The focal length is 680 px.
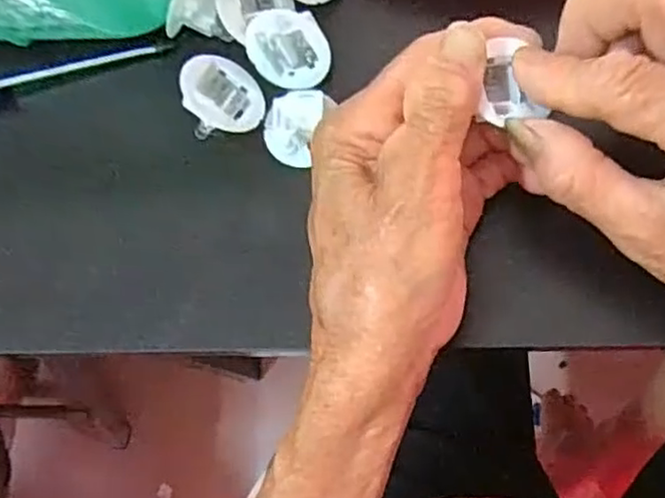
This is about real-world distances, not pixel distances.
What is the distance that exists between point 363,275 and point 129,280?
1.921ft

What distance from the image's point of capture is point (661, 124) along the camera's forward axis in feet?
0.620

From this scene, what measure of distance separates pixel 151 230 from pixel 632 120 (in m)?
0.620

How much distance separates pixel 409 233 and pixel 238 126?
0.371 feet

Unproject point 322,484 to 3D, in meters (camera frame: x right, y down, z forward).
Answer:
(-0.003, 0.082, 0.234)

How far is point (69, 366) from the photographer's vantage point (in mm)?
1029

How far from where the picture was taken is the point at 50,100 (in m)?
0.660

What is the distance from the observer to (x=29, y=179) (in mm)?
672

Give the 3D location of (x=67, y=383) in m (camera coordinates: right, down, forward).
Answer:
(-0.366, 0.196, 1.036)

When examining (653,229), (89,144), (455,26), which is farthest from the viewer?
(89,144)

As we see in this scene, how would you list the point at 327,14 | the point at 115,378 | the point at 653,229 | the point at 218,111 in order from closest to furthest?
the point at 653,229 → the point at 218,111 → the point at 327,14 → the point at 115,378

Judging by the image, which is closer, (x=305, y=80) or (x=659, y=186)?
(x=659, y=186)

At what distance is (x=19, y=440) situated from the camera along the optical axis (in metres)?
1.119

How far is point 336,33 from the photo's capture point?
0.325 metres

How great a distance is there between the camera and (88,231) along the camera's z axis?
2.381ft

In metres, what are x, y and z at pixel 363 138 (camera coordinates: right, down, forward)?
(0.011, -0.035, 0.228)

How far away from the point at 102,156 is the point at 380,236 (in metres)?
0.552

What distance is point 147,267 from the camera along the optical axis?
0.764 m

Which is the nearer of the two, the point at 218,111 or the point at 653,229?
the point at 653,229

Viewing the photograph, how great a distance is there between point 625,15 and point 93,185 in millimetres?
597

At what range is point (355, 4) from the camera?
323mm

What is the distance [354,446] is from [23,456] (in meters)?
1.038

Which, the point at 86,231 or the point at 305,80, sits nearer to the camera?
the point at 305,80
